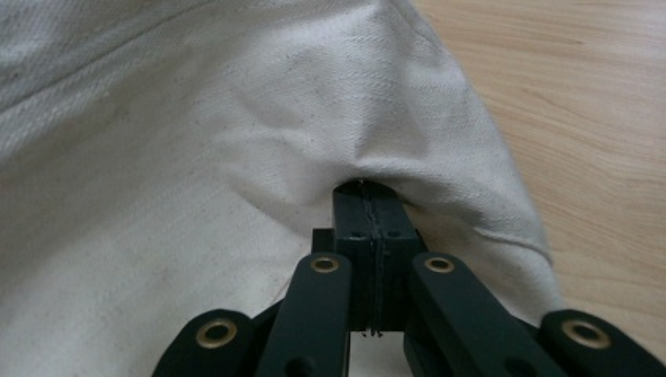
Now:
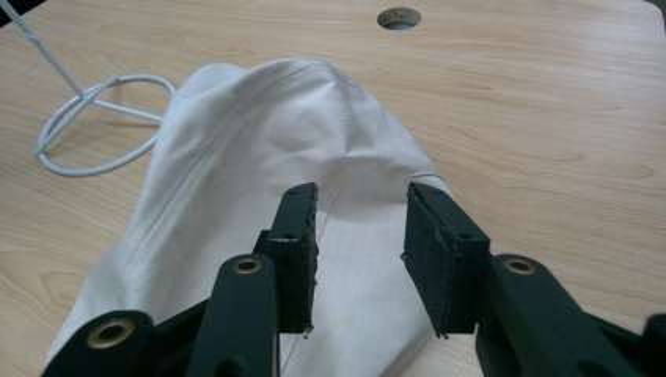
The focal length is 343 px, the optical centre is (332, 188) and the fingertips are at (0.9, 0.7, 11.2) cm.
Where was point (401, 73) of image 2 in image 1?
[452, 20]
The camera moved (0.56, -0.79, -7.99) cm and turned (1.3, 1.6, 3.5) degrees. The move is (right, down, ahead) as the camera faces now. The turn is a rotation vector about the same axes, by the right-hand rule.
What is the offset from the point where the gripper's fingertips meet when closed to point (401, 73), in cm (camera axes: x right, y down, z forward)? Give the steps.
Same point in image 1: (452, 20)
Lens distortion: small
Corrected for the turn = (452, 20) rotated by (-1.3, -1.6, -3.5) degrees = (430, 24)
Disparity in y = 24 - 73 = -49 px
Pixels from centre = 24 - 188 = -164 px
Depth = (focal length * move down - pixels from centre * move ahead) / disparity = (343 * (-0.79) - (-164) * (-7.99)) / (-49) = (-270.97 - 1310.36) / (-49) = -1581.33 / (-49) = 32.3 cm
Right of the camera = (x - centre x) * depth / focal length = (401 - 332) * 32.3 / 343 = 6.5 cm
Down from the camera = (y - centre y) * depth / focal length = (73 - 188) * 32.3 / 343 = -10.8 cm
From the fingertips = (right, down, depth) - fingertips = (6.5, -10.8, 32.3) - (0.9, 0.7, 11.2) = (5.6, -11.5, 21.1) cm
If I closed now, would that point be between the fingertips? no
